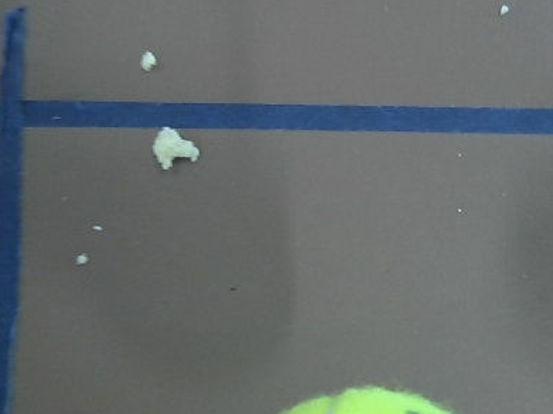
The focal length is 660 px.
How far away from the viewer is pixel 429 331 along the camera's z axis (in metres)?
0.25

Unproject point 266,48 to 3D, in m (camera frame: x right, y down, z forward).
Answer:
(-0.004, -0.061, 0.250)

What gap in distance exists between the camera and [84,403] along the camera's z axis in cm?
25.5

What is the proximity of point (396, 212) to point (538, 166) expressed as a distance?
0.187ft

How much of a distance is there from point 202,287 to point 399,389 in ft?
0.28

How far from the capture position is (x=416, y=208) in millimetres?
248

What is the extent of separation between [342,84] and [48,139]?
11.4 cm

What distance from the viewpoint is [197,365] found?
0.829 feet

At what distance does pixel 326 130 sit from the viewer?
0.25 meters

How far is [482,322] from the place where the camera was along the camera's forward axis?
0.25 metres

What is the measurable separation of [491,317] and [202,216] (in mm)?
116

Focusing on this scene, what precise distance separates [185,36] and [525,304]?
6.50 inches

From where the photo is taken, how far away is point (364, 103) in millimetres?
248

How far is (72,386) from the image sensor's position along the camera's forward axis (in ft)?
0.84

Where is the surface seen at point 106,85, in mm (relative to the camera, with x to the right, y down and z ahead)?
(-64, -46, 253)

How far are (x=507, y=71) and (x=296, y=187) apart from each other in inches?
3.63

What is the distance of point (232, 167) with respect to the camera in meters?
0.25

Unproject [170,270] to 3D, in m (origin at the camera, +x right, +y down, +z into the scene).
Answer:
(-0.040, 0.024, 0.253)
